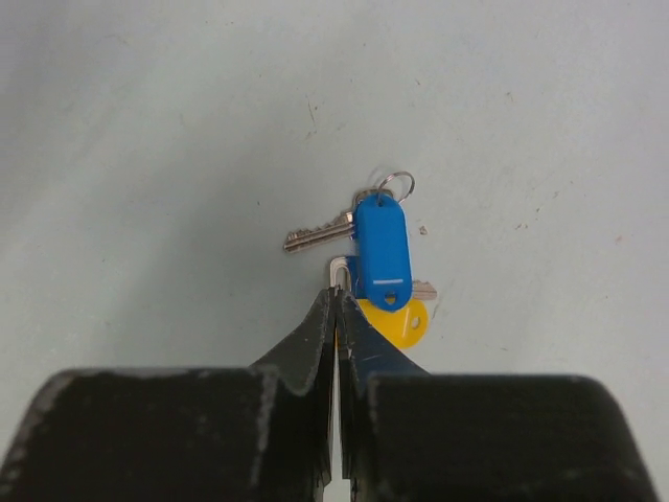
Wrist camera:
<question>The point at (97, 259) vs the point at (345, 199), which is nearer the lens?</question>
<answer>The point at (97, 259)</answer>
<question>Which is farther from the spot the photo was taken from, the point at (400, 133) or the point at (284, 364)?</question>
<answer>The point at (400, 133)</answer>
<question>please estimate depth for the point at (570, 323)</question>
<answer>8.6 in</answer>
